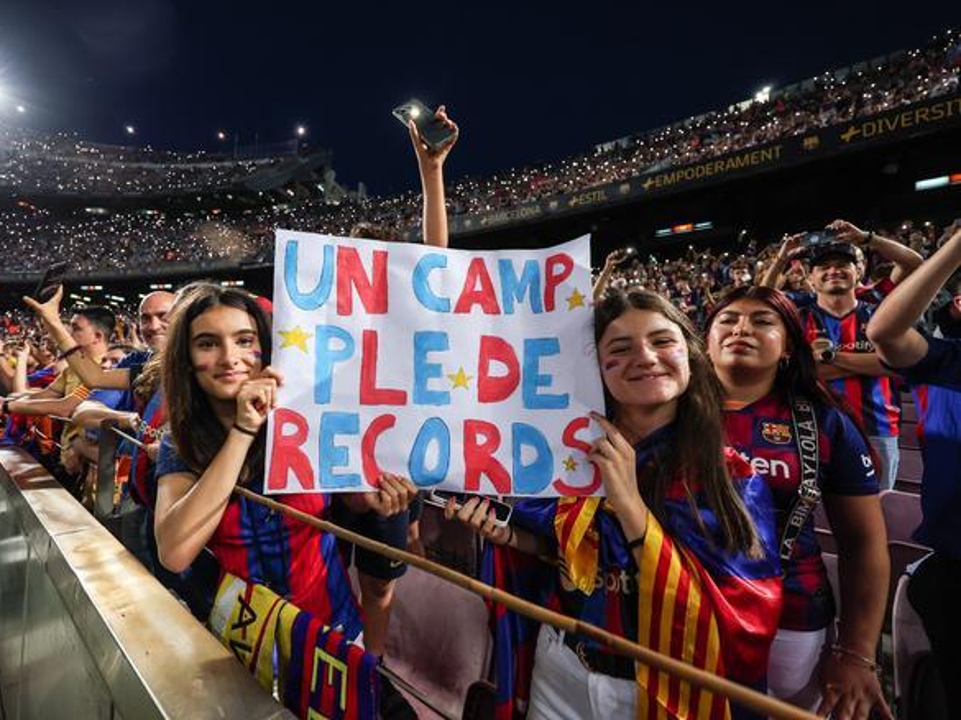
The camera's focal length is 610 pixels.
**Is the handmade sign seen at (432, 369) more than 0.8 meters wide, edge to edge?
A. No
B. Yes**
A

**Which one's further back, the handmade sign seen at (432, 369) or the person wearing cap seen at (850, 350)?
A. the handmade sign
B. the person wearing cap**
B

**Find the depth of the blue and red striped jersey seen at (784, 482).
A. 0.524 meters
B. 1.190 meters
C. 0.790 meters**
B

